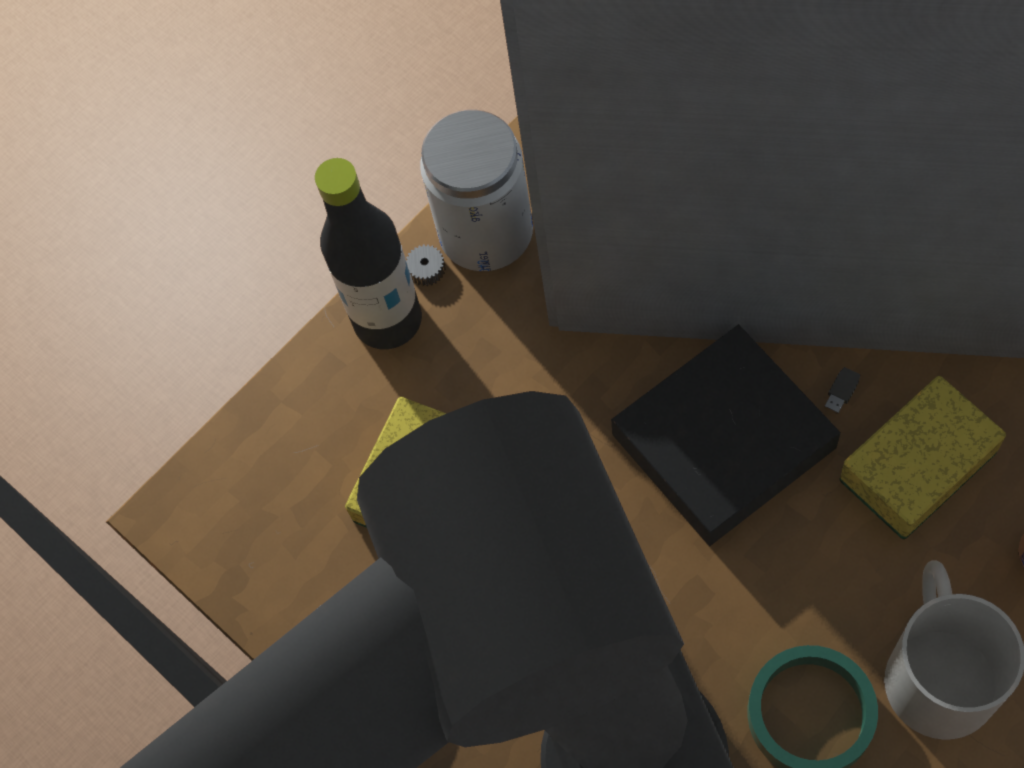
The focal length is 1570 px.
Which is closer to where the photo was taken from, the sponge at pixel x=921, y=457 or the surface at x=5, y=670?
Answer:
The sponge at pixel x=921, y=457.
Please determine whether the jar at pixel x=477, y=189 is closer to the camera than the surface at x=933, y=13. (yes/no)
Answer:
No.
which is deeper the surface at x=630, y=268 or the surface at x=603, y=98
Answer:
The surface at x=630, y=268.
